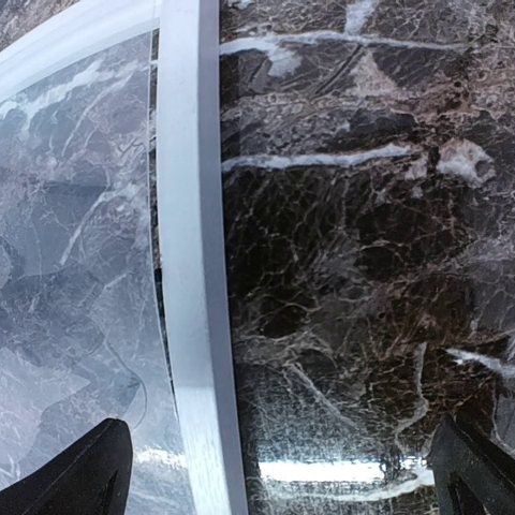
TCP advance needed to reach the pane @ (56, 353)	5 centimeters
the pane @ (56, 353) left-right relation to gripper	left
